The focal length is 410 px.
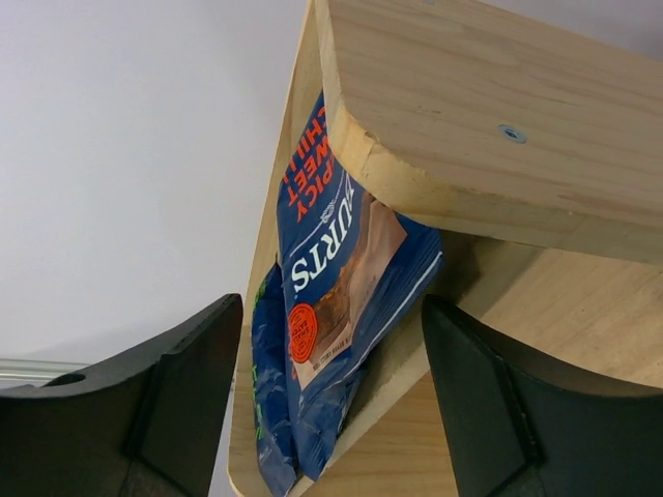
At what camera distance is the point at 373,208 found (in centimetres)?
15.3

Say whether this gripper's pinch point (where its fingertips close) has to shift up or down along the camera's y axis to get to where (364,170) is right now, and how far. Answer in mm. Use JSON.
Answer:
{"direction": "up", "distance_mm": 42}

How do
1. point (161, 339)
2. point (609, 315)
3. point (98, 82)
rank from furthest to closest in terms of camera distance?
point (98, 82) > point (609, 315) > point (161, 339)

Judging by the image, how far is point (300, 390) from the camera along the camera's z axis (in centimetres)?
21.0

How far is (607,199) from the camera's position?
0.120 metres

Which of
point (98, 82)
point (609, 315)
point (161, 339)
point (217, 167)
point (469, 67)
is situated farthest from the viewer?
point (217, 167)

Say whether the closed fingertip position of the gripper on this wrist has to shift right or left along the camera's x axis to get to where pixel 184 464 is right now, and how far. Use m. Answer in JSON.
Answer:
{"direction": "left", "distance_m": 0.034}

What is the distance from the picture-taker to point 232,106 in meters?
0.452

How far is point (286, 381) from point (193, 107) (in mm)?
322

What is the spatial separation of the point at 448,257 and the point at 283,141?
20.0cm

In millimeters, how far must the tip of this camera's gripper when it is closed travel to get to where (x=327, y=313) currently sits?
44

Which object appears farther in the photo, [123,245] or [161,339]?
[123,245]

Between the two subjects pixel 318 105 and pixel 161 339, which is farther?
pixel 318 105

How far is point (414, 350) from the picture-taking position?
6.74 inches

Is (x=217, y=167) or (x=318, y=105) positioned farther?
(x=217, y=167)

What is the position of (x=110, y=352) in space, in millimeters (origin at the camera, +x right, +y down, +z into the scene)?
(-438, 194, 781)

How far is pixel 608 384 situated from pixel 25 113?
56.3 centimetres

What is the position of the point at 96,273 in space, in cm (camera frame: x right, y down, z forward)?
(-37.2, 3.3, 62.6)

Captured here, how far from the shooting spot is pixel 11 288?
0.633 metres

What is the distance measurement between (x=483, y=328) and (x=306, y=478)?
238mm

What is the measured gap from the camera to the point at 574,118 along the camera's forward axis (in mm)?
159

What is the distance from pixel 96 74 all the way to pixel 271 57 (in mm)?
182

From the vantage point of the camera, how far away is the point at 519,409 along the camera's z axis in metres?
0.074

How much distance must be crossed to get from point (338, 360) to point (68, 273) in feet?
1.986

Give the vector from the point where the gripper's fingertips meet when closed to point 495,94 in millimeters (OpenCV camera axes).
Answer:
(62, -79, 2)

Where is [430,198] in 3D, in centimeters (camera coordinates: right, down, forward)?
(2.5, -1.4, 10.5)

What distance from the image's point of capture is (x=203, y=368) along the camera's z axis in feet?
0.359
